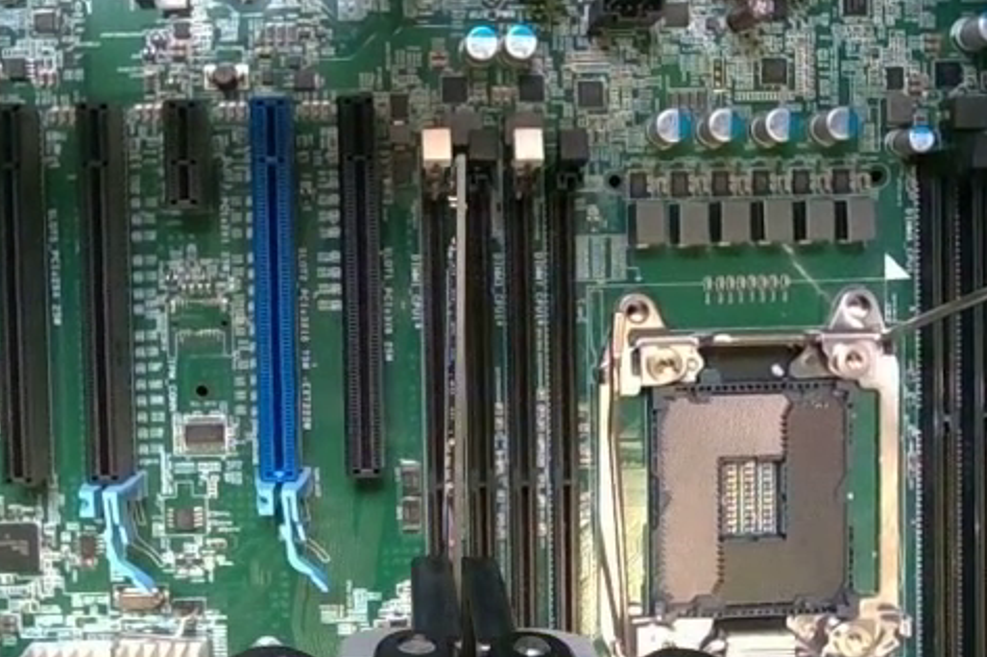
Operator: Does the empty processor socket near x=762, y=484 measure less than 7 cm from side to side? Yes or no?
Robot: yes
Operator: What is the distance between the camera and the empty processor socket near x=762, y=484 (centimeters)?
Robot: 20.5 cm
